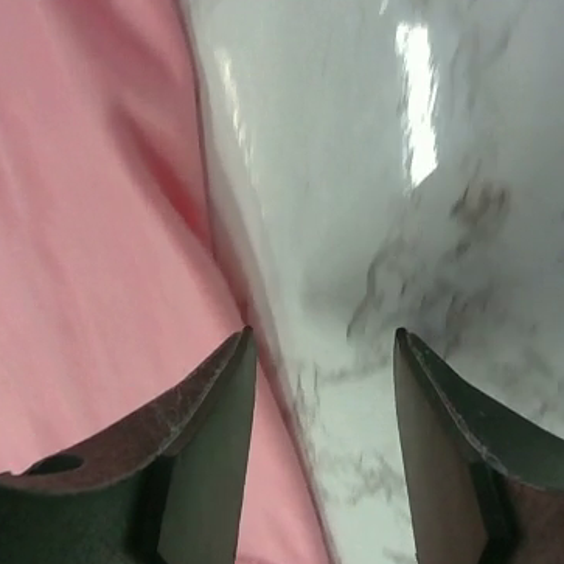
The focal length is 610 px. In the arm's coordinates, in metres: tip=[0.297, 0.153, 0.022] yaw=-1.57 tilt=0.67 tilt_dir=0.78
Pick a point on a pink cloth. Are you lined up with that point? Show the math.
Pink cloth: pixel (20, 168)
Where the gripper would land, going straight down: (346, 326)
Gap right in the image ≈ -0.119 m
Gap up in the image ≈ 0.029 m
Image right, in the arm's axes = (cos(yaw), sin(yaw)) = (cos(-1.57), sin(-1.57)) = (0.001, -1.000)
Image up, in the arm's axes = (-sin(yaw), cos(yaw)) = (1.000, 0.001)
Move = gap right × image right + gap up × image up = -0.119 × (0.001, -1.000) + 0.029 × (1.000, 0.001) = (0.029, 0.119) m
Goal = tip + move = (0.297, 0.153) + (0.029, 0.119) = (0.326, 0.272) m
Length of the move = √(0.029² + 0.119²) = 0.122 m
Lined up (within 0.02 m)? 0.122 ≥ 0.02, so no
